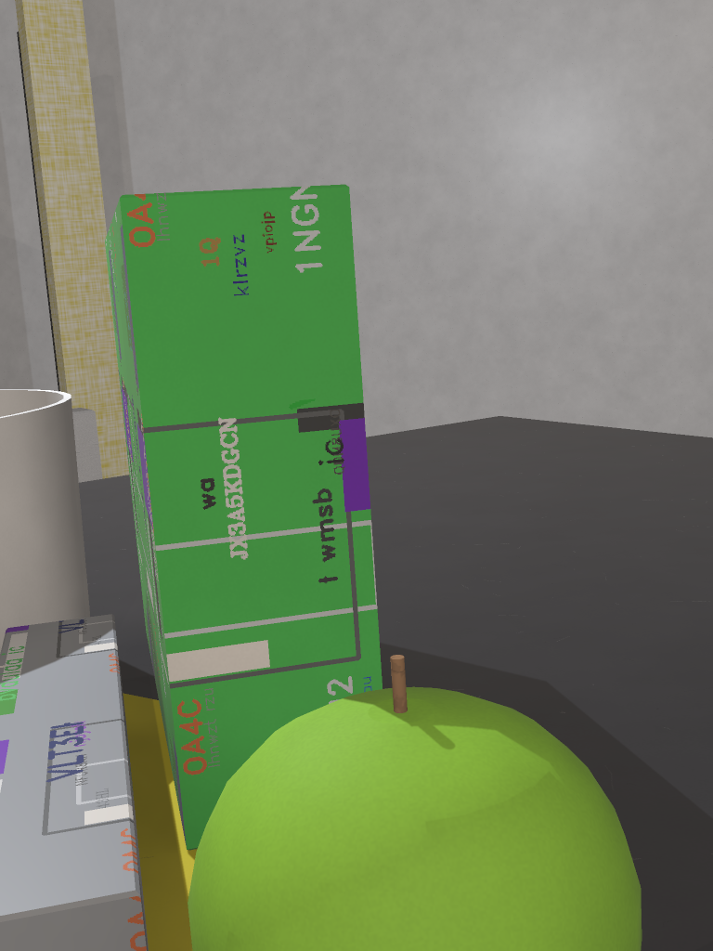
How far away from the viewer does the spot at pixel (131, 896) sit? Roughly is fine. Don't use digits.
two hundred four millimetres
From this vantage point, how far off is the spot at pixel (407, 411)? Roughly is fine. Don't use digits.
two thousand nine hundred forty-four millimetres
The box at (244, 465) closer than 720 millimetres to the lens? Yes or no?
yes
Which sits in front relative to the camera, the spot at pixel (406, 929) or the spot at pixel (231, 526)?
the spot at pixel (406, 929)
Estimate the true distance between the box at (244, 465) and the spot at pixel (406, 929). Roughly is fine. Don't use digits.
one hundred fifty millimetres
